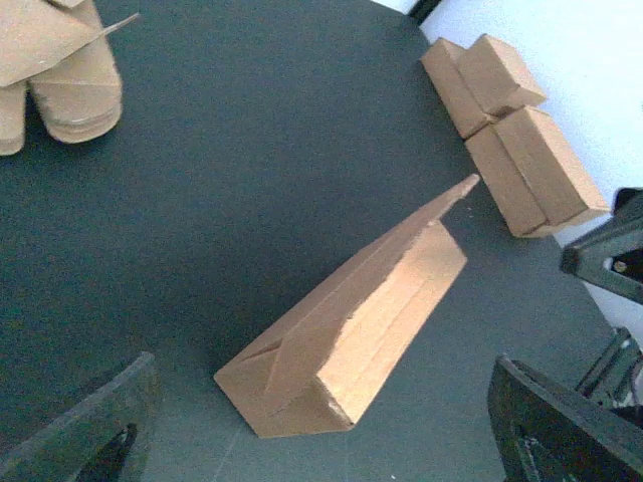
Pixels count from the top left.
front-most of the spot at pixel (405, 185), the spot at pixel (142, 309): The spot at pixel (142, 309).
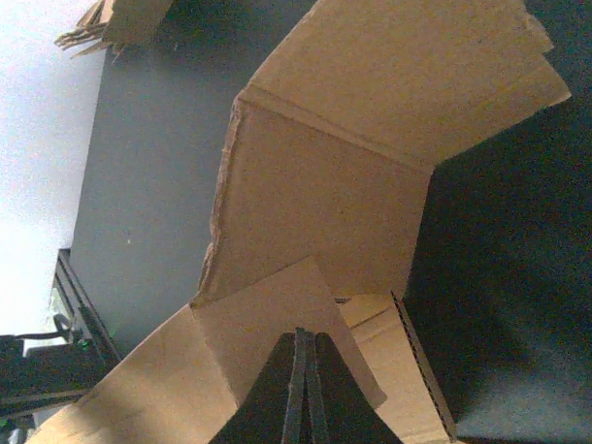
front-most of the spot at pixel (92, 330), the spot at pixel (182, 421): The spot at pixel (182, 421).
